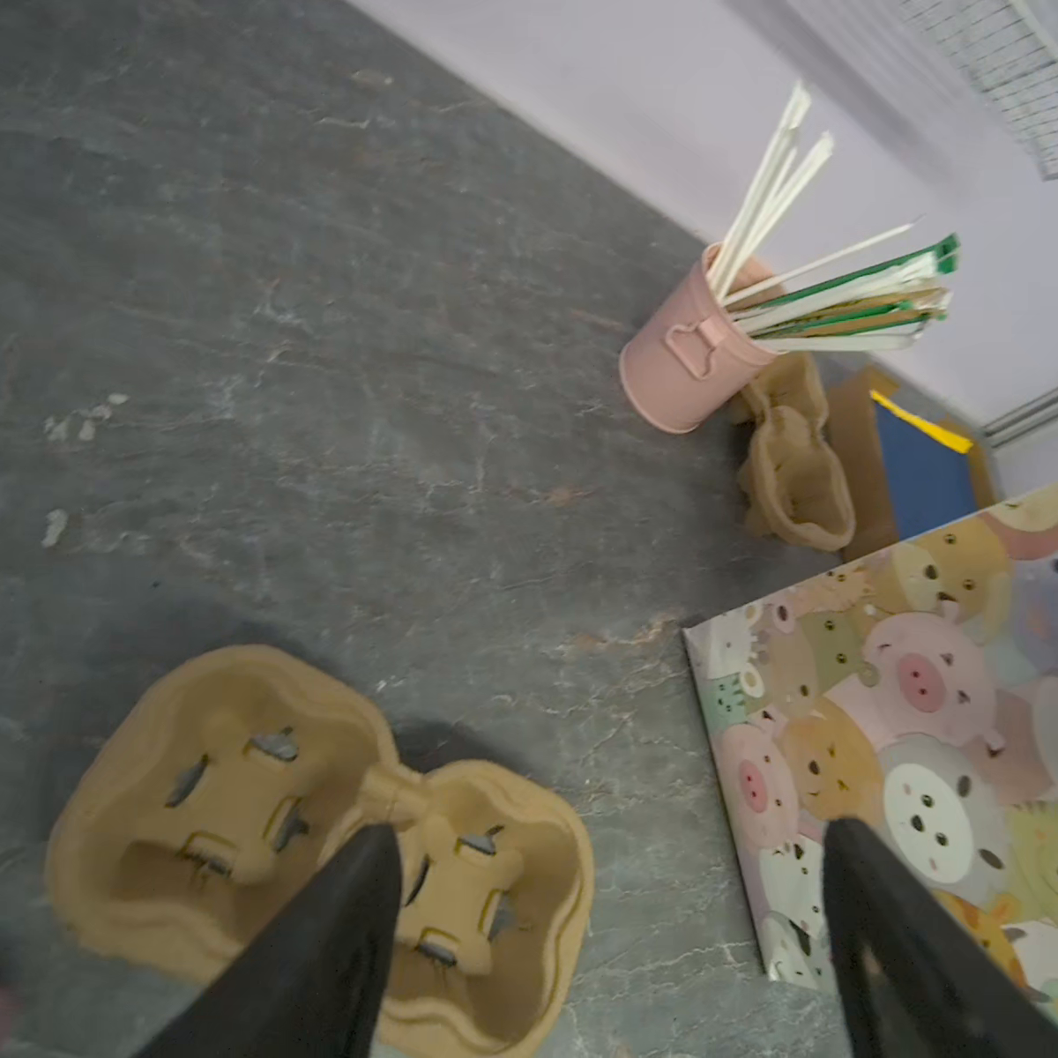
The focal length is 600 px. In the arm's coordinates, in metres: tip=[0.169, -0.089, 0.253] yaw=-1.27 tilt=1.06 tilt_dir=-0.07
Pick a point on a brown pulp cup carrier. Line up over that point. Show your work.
Brown pulp cup carrier: at (245, 769)
Spot straight below the gripper: (307, 863)
Gap right in the picture: about -0.034 m
Gap up in the picture: about 0.037 m
Picture right, in the arm's axes = (cos(yaw), sin(yaw)) = (cos(-1.27), sin(-1.27)) = (0.296, -0.955)
Picture up, in the arm's axes = (-sin(yaw), cos(yaw)) = (0.955, 0.296)
Move = gap right * picture right + gap up * picture up = -0.034 * (0.296, -0.955) + 0.037 * (0.955, 0.296) = (0.025, 0.043) m
Target = tip + move = (0.169, -0.089) + (0.025, 0.043) = (0.194, -0.046) m
Distance to move = sqrt(0.025^2 + 0.043^2) = 0.050 m
Lined up to begin with (within 0.02 m)? 0.050 >= 0.02, so no
